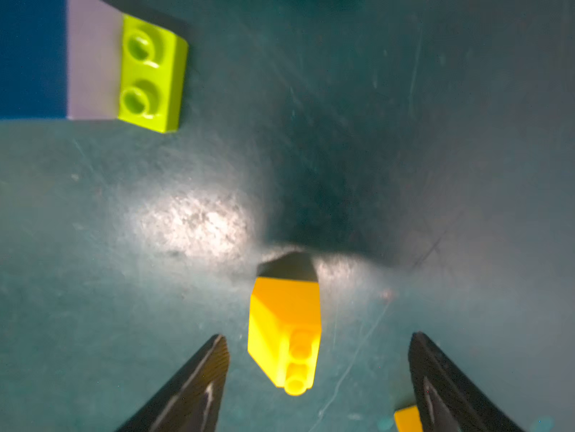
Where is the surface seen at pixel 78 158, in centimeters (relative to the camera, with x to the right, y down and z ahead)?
(-8.7, -2.2, 11.1)

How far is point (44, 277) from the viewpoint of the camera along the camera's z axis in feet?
0.43

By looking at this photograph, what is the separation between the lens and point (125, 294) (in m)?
0.13

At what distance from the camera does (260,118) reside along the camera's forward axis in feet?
0.33

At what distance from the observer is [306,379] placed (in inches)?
3.82

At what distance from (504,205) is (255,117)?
12.2cm

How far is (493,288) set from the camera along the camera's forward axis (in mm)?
122

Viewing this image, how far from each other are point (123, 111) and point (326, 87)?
7.5cm

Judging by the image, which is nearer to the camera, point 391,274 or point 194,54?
point 194,54

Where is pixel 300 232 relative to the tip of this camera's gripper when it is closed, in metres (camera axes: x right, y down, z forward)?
(-0.004, -0.042, 0.021)

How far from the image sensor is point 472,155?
0.330ft

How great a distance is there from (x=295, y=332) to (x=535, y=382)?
0.18m

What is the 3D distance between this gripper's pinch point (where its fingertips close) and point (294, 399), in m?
0.08

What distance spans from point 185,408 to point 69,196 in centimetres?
9.8

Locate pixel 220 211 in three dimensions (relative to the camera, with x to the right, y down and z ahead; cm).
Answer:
(-3.0, -0.2, 11.5)

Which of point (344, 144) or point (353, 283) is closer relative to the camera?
point (344, 144)

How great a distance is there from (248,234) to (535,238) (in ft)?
0.48

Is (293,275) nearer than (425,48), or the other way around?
(425,48)

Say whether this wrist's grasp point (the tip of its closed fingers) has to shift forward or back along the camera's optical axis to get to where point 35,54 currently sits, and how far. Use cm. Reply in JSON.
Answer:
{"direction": "back", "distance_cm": 2.9}

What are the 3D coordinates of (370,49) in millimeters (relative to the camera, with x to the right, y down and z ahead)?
(33, -60, 91)

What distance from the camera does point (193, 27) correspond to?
0.307 ft

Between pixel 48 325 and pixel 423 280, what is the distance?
19.6cm

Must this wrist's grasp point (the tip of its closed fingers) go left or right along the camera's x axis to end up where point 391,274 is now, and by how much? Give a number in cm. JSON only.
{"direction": "right", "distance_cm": 4.4}

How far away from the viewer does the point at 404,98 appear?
95mm

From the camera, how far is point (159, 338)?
140 mm
